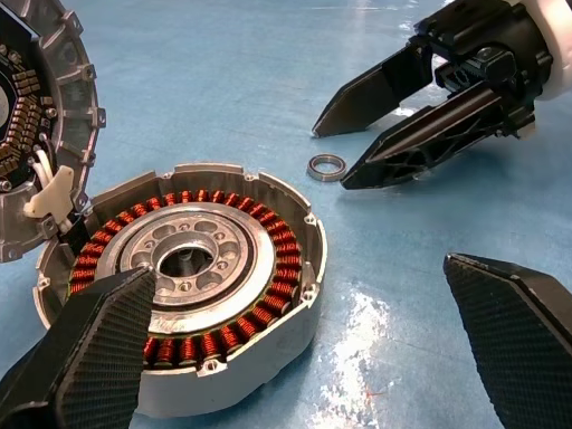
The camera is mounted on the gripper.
I want to know how far the spot at pixel column 34, row 388 is from the camera. A rough figure will do. Spell it out.
Fifty-nine millimetres.

How far off is the spot at pixel column 257, row 391 from whoever took this picture? A rough figure will do. Spell it out.
One hundred forty-two millimetres.

the depth at the spot at pixel column 535, row 196? A rough figure will do. Spell it out.
Two hundred twenty-three millimetres.

please estimate depth for the spot at pixel column 299, row 422
A rough figure will do. Spell it out.
One hundred thirty-five millimetres.

Looking at this photo, what's the depth of the spot at pixel column 418, row 377? A rough figure will do. Spell it out.
One hundred forty-eight millimetres.

Which one is deeper in the image, the spot at pixel column 145, row 425 or the spot at pixel column 349, row 342?
The spot at pixel column 349, row 342.

